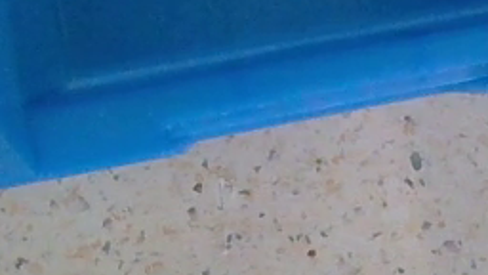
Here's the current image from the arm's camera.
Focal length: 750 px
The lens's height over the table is 21.4 centimeters.
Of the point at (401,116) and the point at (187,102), the point at (187,102) is higher.
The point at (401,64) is 5.4 centimeters above the table.
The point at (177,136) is 5.3 centimeters above the table.
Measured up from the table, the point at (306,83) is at 5.4 centimeters.
